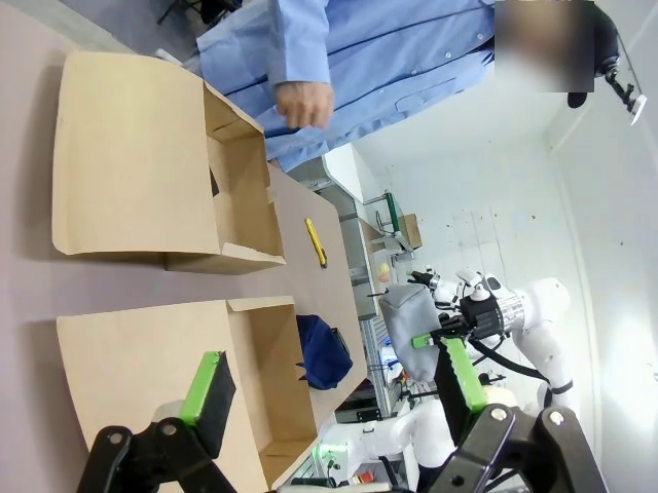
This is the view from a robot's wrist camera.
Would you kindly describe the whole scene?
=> The view is turned sideways and shows a table with two open cardboard boxes, a dark blue item and a small yellow tool. A person in a light blue shirt stands by the table, and a white robot arm with a gripper is holding something grey. Green-tipped gripper fingers are visible at the near edge, with shelves and a white wall in the background.
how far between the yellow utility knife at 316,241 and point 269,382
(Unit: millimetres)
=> Best guess: 474 millimetres.
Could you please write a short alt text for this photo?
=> A robot gripper's view of a table with open cardboard boxes, with a person and a white robot arm nearby.
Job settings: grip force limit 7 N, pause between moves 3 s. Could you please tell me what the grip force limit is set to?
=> 7 N
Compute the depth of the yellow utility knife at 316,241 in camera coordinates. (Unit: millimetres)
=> Somewhere near 984 millimetres.
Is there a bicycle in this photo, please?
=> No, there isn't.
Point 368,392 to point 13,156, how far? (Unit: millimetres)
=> Best guess: 2471 millimetres.
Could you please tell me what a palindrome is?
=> A palindrome is a word or phrase that reads the same forwards and backwards.
